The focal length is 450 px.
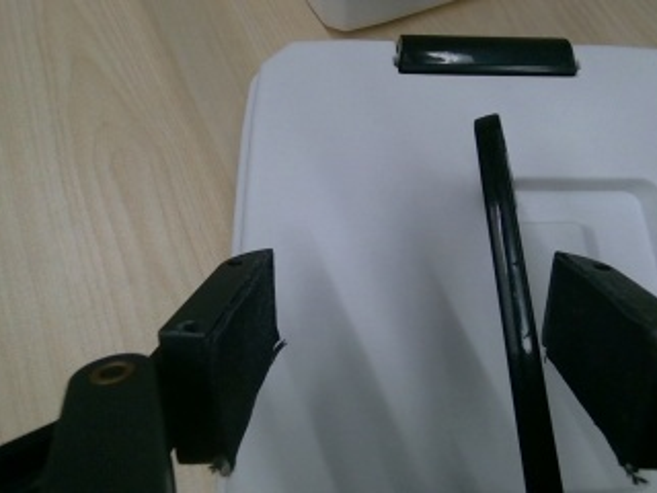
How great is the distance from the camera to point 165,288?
0.166 meters

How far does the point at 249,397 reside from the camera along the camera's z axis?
0.083 m

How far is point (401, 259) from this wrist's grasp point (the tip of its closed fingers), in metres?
0.029

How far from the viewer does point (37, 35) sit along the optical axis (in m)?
0.208

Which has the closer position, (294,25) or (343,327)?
(343,327)

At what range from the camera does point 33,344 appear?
0.160 meters

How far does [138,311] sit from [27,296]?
4.0 cm

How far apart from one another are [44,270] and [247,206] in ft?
0.270

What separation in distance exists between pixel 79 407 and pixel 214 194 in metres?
0.126

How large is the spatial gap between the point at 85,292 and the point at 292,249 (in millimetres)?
81

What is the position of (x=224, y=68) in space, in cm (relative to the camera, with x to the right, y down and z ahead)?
(-4.5, -7.8, 20.0)

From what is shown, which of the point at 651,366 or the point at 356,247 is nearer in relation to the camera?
the point at 651,366

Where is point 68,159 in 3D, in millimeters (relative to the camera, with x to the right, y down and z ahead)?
(-103, -35, 186)

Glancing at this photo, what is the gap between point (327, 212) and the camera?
146 mm

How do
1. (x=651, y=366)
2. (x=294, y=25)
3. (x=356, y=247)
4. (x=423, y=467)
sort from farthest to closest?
1. (x=294, y=25)
2. (x=356, y=247)
3. (x=423, y=467)
4. (x=651, y=366)

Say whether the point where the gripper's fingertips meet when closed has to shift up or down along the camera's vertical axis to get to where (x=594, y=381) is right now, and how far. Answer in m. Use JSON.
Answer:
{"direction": "down", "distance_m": 0.018}

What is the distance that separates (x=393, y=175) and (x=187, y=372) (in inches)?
3.98

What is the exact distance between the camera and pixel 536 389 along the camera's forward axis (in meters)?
0.085

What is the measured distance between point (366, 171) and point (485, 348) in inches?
2.69

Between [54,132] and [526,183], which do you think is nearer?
[526,183]

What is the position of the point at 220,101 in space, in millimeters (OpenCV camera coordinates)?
(-45, -62, 194)

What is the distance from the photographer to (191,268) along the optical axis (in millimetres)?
168

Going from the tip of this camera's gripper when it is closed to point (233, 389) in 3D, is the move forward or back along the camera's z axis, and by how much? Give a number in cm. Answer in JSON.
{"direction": "back", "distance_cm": 3.6}

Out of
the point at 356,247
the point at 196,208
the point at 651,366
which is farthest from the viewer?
the point at 196,208

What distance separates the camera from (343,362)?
0.425 ft

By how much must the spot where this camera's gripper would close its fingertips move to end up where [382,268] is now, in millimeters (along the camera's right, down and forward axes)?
(-1, 0, 28)

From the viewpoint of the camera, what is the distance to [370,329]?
0.133 m
